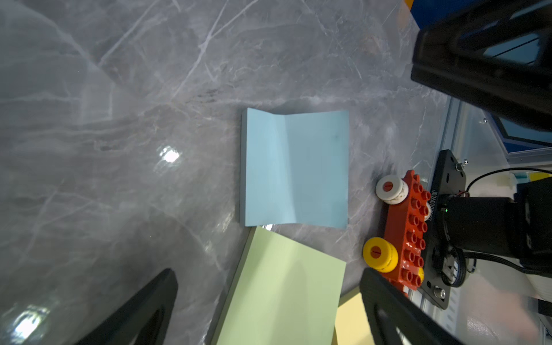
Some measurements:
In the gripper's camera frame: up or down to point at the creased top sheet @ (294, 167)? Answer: Up.
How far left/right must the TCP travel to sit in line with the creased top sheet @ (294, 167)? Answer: 2 cm to the right.
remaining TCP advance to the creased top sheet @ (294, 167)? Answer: Approximately 7 cm.
